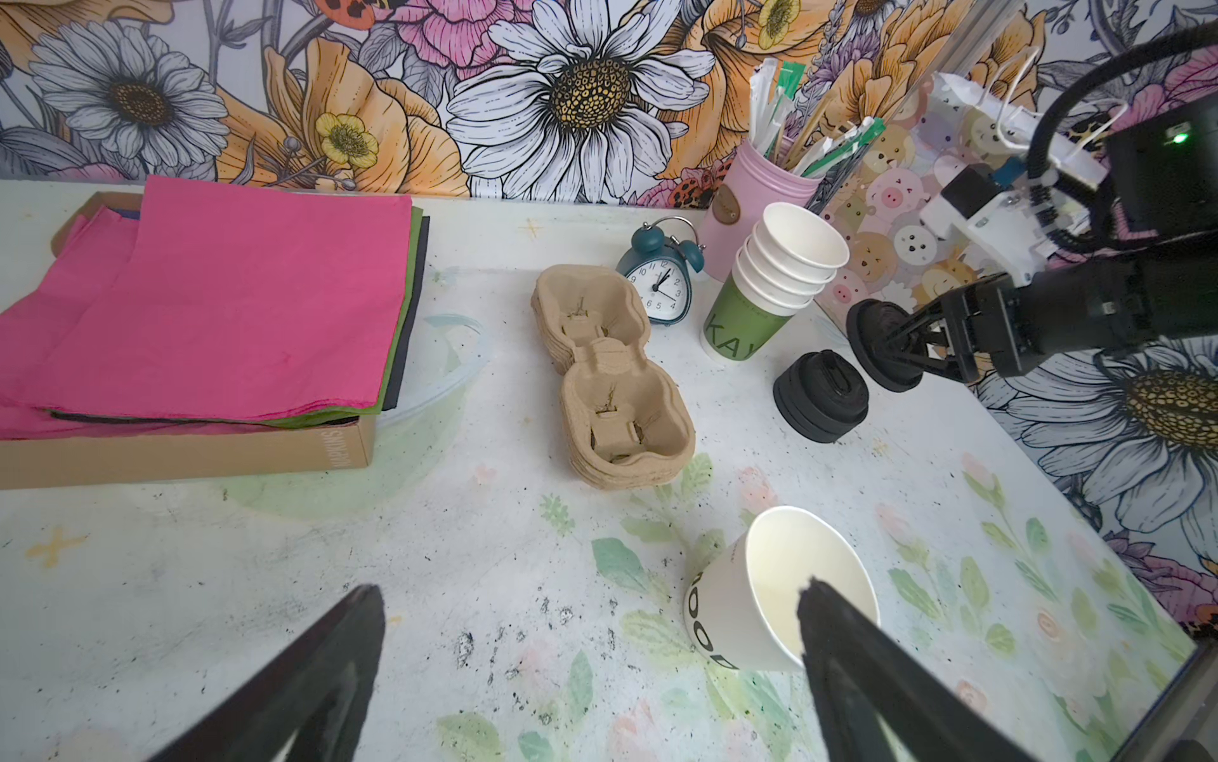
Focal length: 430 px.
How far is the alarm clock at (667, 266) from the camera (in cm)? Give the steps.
Real size ≈ 9.6 cm
Opposite edges: (641, 227), (691, 302)
Size in pixels = √((691 - 641)² + (302 - 227)²) = 90 px
Distance from the camera = focal length × real size / size in pixels = 430 × 9.6 / 90 = 45.9 cm
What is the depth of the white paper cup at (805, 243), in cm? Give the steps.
Real size ≈ 8.2 cm
Opposite edges: (762, 214), (839, 267)
Size in pixels = √((839 - 762)² + (267 - 214)²) = 93 px
Distance from the camera = focal length × real size / size in pixels = 430 × 8.2 / 93 = 37.9 cm
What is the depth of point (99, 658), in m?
0.231
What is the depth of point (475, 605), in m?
0.295
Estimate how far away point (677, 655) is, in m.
0.313
